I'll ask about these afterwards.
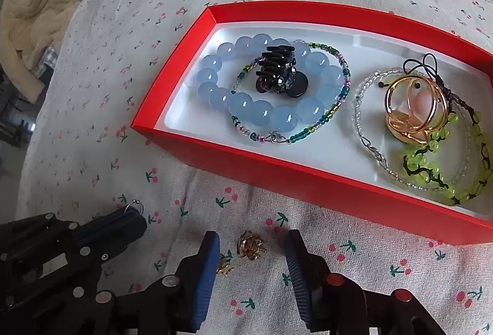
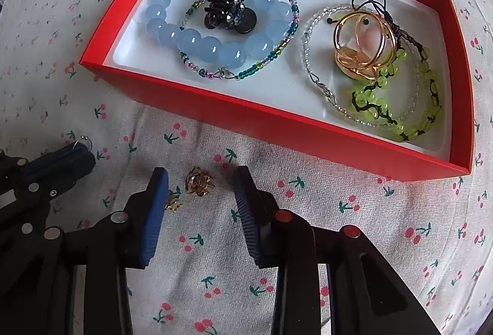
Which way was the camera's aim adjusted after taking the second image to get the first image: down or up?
up
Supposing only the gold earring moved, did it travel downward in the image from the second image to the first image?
yes
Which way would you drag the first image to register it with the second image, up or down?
up
